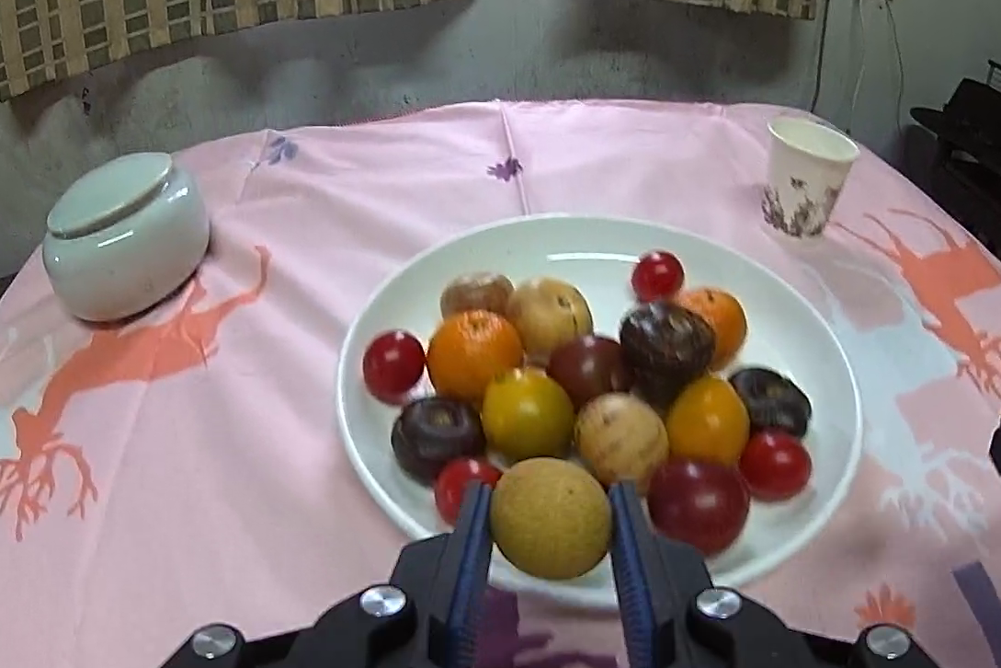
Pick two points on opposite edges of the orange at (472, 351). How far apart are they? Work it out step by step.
True size ≈ 4.5 cm
Endpoints: (434, 387), (506, 321)
Size in the image = √((506 − 434)² + (387 − 321)²) = 98 px
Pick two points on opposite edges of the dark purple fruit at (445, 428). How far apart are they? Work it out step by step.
True size ≈ 3.9 cm
Endpoints: (396, 457), (475, 412)
Size in the image = √((475 − 396)² + (457 − 412)²) = 91 px
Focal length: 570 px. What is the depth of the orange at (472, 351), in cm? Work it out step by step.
Depth = focal length × true size / size in the image = 570 × 4.5 / 98 = 26.2 cm
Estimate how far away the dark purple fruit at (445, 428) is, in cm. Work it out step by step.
Depth = focal length × true size / size in the image = 570 × 3.9 / 91 = 24.4 cm
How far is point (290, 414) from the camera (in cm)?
26.6
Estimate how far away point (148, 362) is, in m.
0.285
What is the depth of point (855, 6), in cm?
92.9
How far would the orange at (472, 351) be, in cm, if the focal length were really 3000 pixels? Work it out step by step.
Depth = focal length × true size / size in the image = 3000 × 4.5 / 98 = 137.8 cm
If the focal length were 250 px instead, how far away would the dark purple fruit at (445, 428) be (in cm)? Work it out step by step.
Depth = focal length × true size / size in the image = 250 × 3.9 / 91 = 10.7 cm
